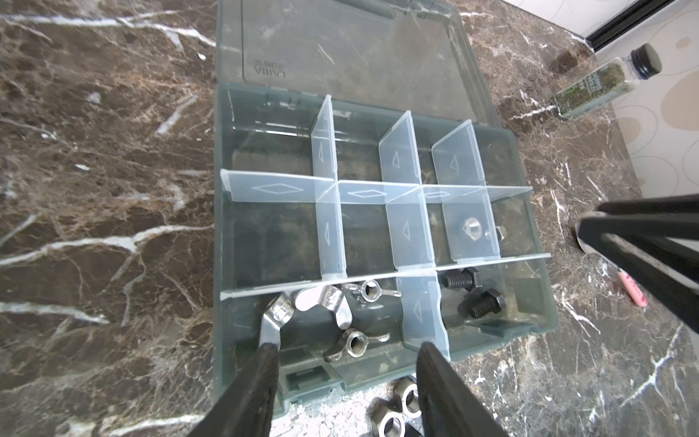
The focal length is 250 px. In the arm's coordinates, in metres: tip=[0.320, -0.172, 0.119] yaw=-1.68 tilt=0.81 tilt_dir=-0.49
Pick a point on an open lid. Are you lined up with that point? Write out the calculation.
Open lid: at (352, 46)
Where the gripper would land if lowered vertically: (292, 325)
Gap right in the picture: about 0.049 m
Gap up in the picture: about 0.274 m
Picture right, in the arm's axes = (cos(yaw), sin(yaw)) = (cos(-1.68), sin(-1.68)) = (-0.109, -0.994)
Picture up, in the arm's axes = (-sin(yaw), cos(yaw)) = (0.994, -0.109)
Move = gap right * picture right + gap up * picture up = 0.049 * (-0.109, -0.994) + 0.274 * (0.994, -0.109) = (0.267, -0.079) m
Goal = tip + move = (0.320, -0.172) + (0.267, -0.079) = (0.587, -0.251) m
Distance to move = sqrt(0.267^2 + (-0.079)^2) = 0.278 m
Lined up (within 0.02 m)? 0.278 >= 0.02, so no
